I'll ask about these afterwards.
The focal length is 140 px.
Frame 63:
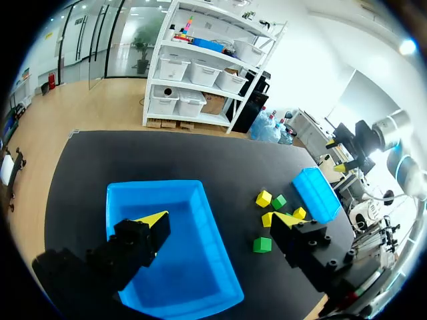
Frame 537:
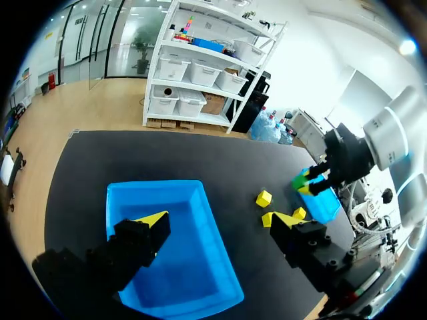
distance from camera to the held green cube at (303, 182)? 30.3 cm
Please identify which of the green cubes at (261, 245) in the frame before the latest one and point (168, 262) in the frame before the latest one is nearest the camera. Point (168, 262) in the frame before the latest one
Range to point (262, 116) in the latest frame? 188.0 cm
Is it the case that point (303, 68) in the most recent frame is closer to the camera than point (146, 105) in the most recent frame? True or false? False
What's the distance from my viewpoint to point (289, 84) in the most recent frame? 208.7 cm
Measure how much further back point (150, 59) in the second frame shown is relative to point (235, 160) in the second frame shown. 143.6 cm
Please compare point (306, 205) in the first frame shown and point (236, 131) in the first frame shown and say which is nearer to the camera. Point (306, 205) in the first frame shown
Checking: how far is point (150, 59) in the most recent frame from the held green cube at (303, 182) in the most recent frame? 298.1 cm
